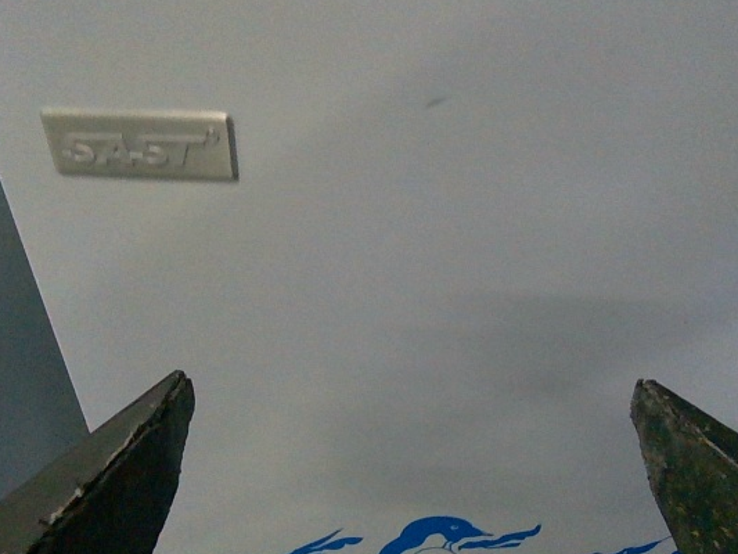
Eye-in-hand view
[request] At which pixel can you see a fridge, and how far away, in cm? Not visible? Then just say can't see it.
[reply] x=405, y=215, 21.7 centimetres
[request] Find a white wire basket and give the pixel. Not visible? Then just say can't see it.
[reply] can't see it
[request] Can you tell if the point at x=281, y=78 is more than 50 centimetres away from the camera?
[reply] No.
